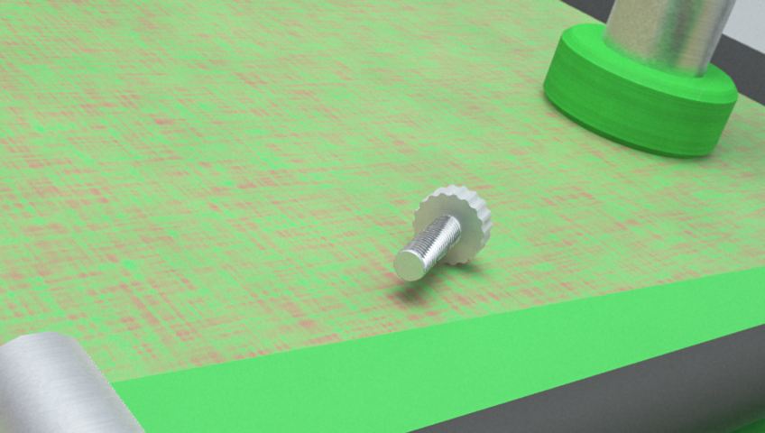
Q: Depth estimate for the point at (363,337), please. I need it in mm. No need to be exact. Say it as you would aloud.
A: two hundred eighty-four millimetres
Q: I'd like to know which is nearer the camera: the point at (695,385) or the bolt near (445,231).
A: the point at (695,385)
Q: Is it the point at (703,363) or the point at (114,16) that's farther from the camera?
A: the point at (114,16)
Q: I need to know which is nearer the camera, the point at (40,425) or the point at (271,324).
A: the point at (40,425)
